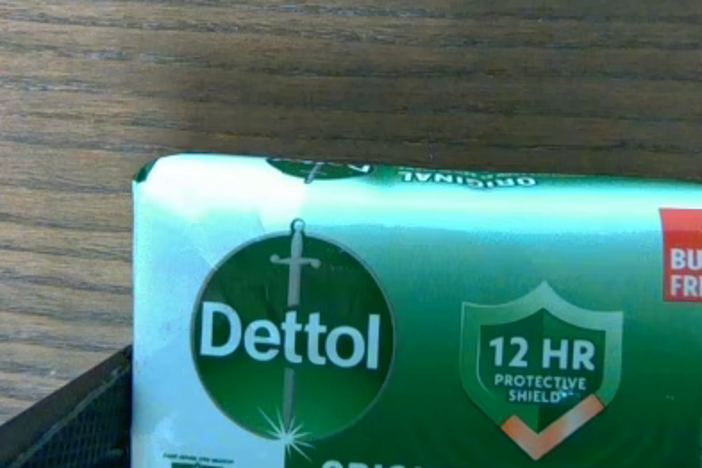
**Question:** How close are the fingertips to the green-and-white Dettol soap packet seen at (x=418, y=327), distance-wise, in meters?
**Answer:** My estimate: 0.023 m.

